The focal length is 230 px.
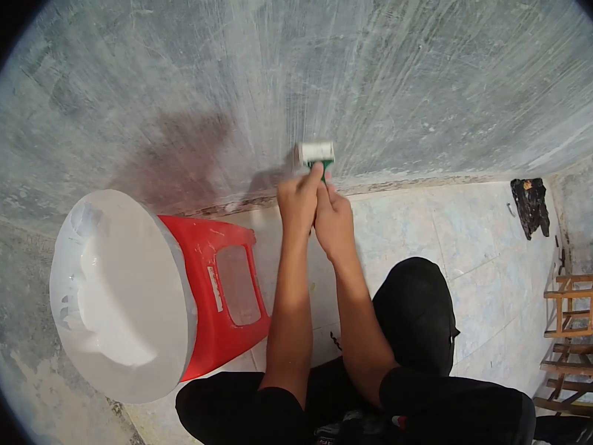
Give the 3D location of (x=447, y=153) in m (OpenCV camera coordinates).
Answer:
(0.435, -0.206, 0.537)

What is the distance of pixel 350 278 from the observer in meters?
0.34

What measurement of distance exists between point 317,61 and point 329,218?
0.22 meters

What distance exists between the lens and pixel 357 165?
0.56 m

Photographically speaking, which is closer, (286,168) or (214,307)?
(214,307)

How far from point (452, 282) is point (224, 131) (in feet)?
3.06

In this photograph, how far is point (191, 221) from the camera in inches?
12.24

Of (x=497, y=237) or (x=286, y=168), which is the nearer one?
(x=286, y=168)

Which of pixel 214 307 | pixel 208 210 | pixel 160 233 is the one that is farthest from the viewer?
pixel 208 210

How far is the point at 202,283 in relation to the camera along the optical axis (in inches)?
10.22

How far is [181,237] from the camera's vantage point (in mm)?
267

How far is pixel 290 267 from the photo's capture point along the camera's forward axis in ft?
1.16

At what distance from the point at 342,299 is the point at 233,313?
44.3 cm

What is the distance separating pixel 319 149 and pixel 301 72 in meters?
0.16

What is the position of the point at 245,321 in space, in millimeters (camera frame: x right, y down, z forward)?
(-167, 314, 674)

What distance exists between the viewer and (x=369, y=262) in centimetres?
74.5

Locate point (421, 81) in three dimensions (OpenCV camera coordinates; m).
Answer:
(0.189, -0.223, 0.264)

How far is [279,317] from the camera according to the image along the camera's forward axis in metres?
0.35

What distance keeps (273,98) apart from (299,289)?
29.2cm

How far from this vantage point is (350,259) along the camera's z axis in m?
0.34

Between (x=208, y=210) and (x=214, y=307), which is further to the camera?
(x=208, y=210)

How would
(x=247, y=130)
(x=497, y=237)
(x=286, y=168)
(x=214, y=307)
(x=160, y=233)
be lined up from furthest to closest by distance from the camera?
(x=497, y=237) → (x=286, y=168) → (x=247, y=130) → (x=214, y=307) → (x=160, y=233)

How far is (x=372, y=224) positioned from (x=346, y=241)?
1.562 ft
